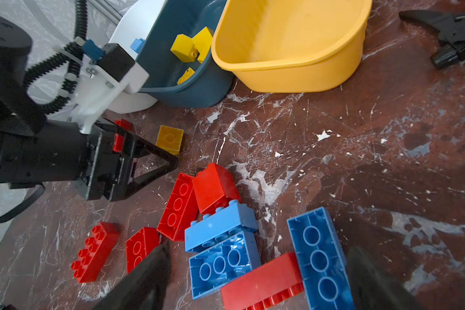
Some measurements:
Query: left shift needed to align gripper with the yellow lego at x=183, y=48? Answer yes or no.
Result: yes
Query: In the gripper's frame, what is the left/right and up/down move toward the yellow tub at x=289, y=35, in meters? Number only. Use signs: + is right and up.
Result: [0.05, 0.07]
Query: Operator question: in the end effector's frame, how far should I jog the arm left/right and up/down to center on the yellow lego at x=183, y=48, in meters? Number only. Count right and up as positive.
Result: [-0.12, 0.04]
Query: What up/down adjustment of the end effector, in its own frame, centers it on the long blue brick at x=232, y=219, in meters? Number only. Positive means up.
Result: -0.06
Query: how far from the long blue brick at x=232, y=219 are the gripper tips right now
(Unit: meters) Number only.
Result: 0.10
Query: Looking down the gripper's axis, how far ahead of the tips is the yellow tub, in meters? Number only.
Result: 0.25
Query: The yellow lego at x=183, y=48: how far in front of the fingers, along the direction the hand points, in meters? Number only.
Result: 0.32
